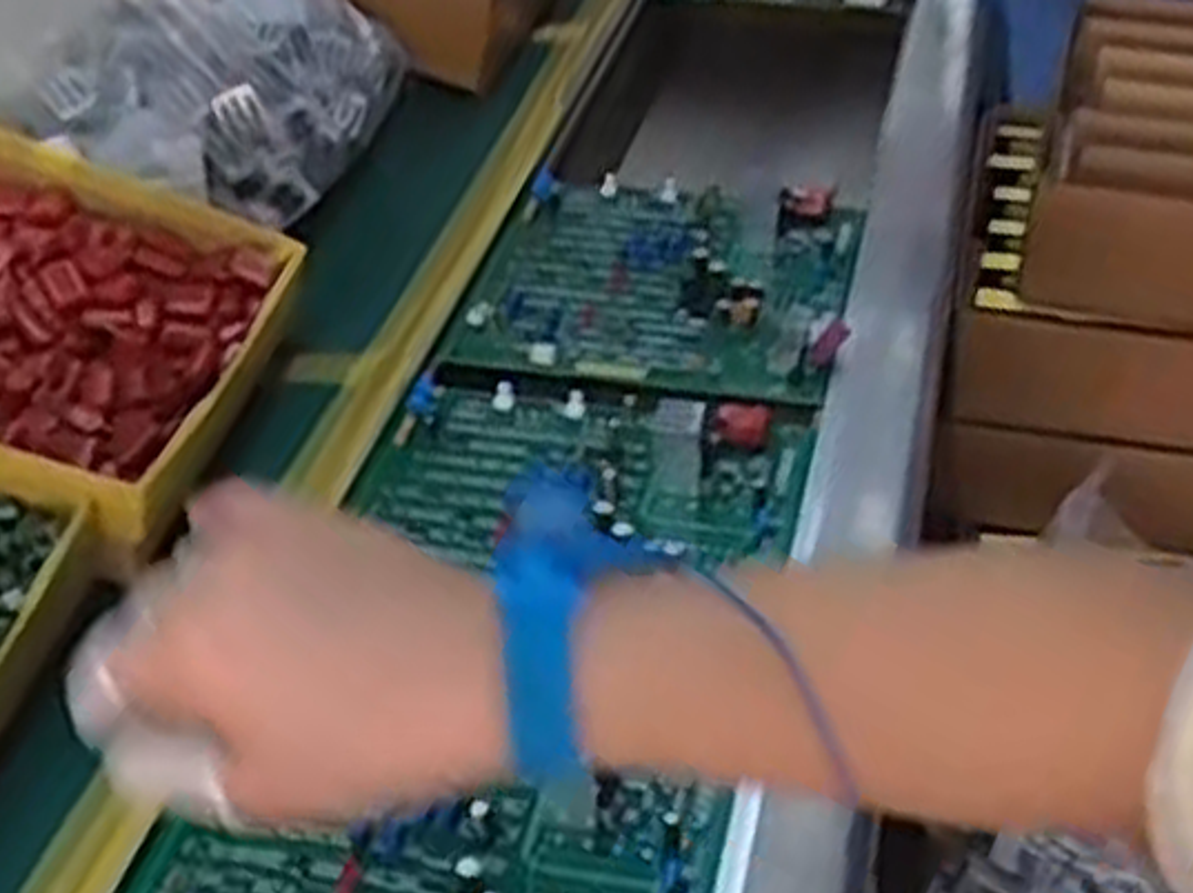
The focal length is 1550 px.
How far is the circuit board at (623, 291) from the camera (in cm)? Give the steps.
Edge pixels: (479, 270), (844, 305)
Real span ≈ 18.6 cm
Span in pixels = √((844 − 479)² + (305 − 270)²) = 367 px
Distance = focal length × real span / span in pixels = 1550 × 18.6 / 367 = 78.6 cm
